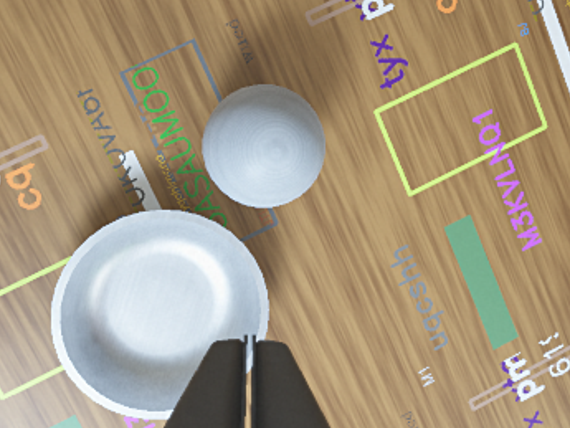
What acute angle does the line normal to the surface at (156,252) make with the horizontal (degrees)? 84
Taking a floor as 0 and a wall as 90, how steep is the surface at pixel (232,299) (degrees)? 39
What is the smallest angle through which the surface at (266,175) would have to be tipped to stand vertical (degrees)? 66
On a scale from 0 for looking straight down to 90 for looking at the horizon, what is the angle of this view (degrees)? 16
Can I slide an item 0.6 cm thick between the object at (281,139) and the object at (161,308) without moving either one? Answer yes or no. yes
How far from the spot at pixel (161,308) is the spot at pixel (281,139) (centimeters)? 8.5
